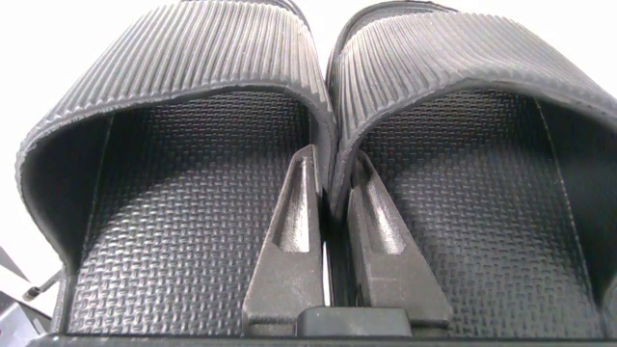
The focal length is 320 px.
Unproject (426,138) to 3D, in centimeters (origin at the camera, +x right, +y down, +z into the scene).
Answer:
(5.1, -1.5, 13.4)

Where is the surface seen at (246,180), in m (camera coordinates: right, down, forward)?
(-0.024, 0.003, 0.121)

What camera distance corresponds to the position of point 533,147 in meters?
0.134

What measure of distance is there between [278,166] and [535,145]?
0.110 meters

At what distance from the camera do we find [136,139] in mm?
129

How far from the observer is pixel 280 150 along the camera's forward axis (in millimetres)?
129

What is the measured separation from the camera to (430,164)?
0.131 metres

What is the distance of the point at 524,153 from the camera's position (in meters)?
0.134

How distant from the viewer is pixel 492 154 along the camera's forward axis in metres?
0.134

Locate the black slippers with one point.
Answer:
(193,193)

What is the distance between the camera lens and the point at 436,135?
0.135m

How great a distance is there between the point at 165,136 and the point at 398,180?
0.098 metres

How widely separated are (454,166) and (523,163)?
0.096ft

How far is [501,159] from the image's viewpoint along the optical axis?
5.26 inches

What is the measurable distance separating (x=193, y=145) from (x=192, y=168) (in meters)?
0.011
